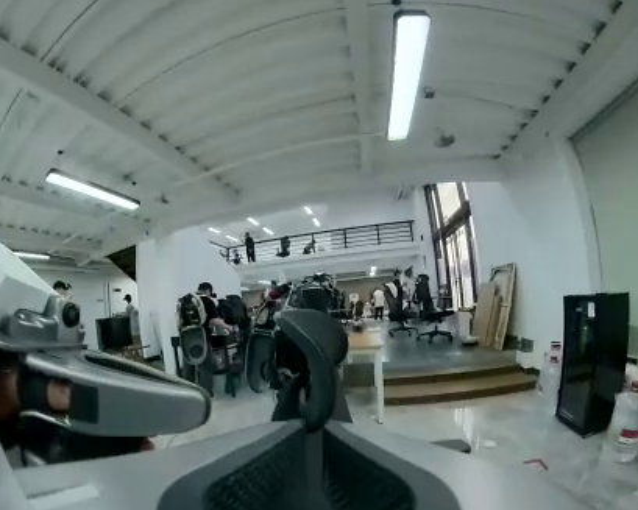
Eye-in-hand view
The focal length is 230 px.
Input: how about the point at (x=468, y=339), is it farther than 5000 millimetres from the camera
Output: no
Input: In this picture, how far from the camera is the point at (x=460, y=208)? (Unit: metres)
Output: 4.856 metres
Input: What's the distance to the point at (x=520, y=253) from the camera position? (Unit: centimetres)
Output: 258.5 centimetres
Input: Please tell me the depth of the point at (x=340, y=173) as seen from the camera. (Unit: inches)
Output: 125.0 inches
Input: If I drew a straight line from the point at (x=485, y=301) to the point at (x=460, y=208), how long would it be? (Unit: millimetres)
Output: 2470 millimetres
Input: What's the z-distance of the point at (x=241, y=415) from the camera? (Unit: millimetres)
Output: 2117 millimetres
